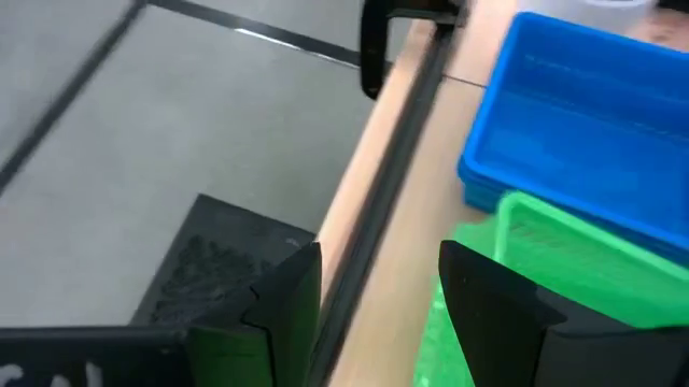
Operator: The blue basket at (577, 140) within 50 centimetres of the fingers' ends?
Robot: Yes
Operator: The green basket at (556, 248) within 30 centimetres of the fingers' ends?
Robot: Yes
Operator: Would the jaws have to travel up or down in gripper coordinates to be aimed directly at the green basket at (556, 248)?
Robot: Down
